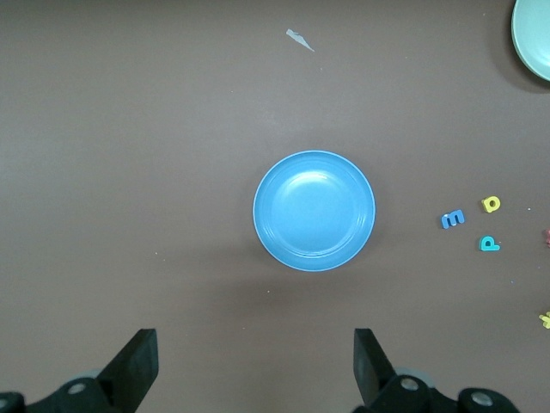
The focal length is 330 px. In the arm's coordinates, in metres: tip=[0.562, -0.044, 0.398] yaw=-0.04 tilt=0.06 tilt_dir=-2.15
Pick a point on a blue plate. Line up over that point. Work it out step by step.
Blue plate: pixel (315, 211)
Where the gripper would land: (278, 214)
Offset right in the picture ≈ 0.061 m
Offset up in the picture ≈ 0.004 m
Picture right, in the arm's axes = (cos(yaw), sin(yaw)) = (cos(-0.04), sin(-0.04)) = (0.999, -0.040)
Picture up, in the arm's axes = (-sin(yaw), cos(yaw)) = (0.040, 0.999)
Move = offset right × picture right + offset up × picture up = 0.061 × (0.999, -0.040) + 0.004 × (0.040, 0.999) = (0.061, 0.002) m
New position = tip + move = (0.562, -0.044) + (0.061, 0.002) = (0.623, -0.042) m
Length of the move = √(0.061² + 0.002²) = 0.061 m
Lined up already (within 0.02 m)? 0.061 ≥ 0.02, so no
